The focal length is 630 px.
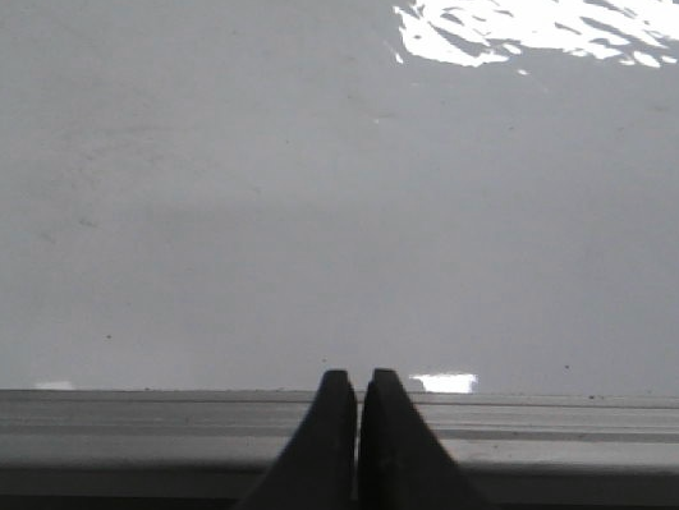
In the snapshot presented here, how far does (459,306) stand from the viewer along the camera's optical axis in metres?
0.174

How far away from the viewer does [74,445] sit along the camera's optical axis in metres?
0.173

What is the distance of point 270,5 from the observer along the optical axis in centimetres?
18.7

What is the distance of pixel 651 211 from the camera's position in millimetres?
173

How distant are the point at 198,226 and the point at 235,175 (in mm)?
18

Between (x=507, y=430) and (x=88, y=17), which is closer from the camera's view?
(x=507, y=430)

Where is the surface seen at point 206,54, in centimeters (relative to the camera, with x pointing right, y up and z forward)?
(-3.9, 5.9, 18.6)

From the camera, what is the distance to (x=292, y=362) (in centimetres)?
17.6

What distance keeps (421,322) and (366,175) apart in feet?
0.146

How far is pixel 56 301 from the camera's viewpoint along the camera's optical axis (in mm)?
181

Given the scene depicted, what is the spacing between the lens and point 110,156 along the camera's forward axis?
0.185 metres

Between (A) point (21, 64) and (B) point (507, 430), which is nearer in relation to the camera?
(B) point (507, 430)

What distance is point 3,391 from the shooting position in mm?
180

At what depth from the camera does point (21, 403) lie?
0.587 ft

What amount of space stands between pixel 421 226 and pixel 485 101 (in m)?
0.041

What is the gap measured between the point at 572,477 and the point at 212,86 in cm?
14.6

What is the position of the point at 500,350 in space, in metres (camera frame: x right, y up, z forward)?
(0.044, -0.026, 0.172)

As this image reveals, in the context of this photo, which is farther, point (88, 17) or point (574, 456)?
point (88, 17)

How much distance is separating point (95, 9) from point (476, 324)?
145 mm

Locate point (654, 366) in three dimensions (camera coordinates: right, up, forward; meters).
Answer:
(0.084, -0.030, 0.168)

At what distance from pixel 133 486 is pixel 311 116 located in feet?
0.367
